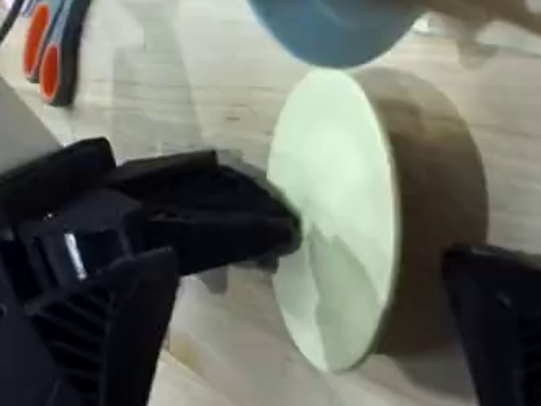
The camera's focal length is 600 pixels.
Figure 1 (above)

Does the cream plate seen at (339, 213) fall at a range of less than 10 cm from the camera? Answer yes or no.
No
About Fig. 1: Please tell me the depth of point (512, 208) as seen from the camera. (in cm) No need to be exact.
19 cm
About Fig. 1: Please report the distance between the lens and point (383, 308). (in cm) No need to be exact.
19 cm
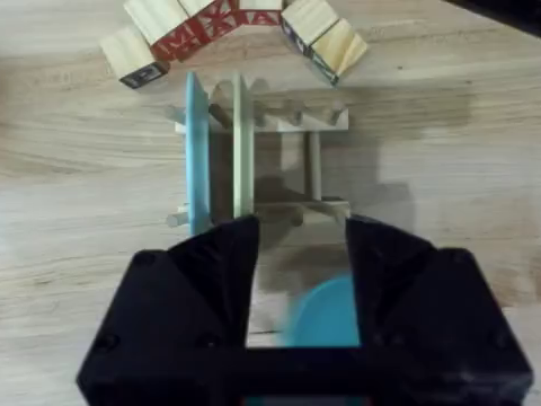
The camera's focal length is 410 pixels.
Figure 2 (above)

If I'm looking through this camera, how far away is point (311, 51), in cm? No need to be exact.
29 cm
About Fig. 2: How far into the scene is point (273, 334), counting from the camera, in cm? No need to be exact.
32 cm
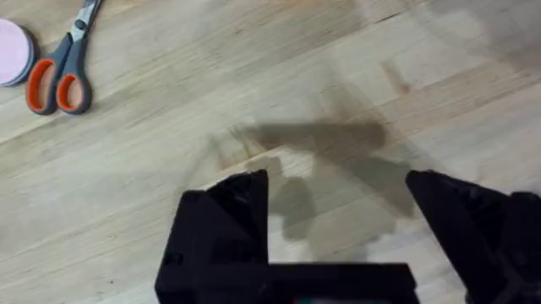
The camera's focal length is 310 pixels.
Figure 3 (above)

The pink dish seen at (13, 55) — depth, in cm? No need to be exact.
37 cm
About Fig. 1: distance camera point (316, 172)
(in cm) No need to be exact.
24 cm
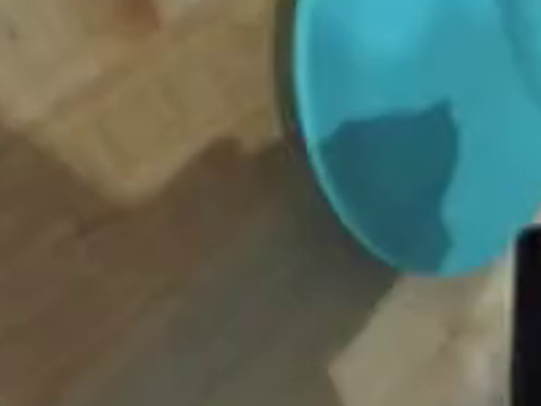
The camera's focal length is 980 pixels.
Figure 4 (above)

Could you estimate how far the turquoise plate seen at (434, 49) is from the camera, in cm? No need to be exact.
25 cm
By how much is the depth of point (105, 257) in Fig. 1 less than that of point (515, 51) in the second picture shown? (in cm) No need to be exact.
6 cm
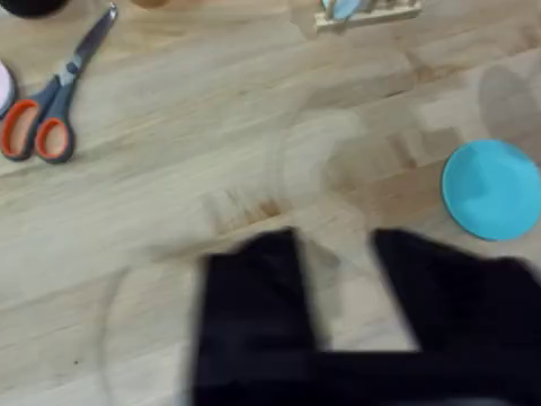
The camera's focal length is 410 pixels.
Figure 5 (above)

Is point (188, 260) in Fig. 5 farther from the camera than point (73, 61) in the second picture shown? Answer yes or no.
Yes
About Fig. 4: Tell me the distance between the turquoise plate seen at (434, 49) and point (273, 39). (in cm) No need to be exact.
5 cm
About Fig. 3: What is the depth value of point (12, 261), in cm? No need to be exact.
38 cm
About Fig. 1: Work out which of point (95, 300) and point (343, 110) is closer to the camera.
Point (95, 300)
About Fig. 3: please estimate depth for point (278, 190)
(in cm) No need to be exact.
36 cm
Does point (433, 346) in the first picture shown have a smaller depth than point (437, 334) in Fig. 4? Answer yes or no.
Yes
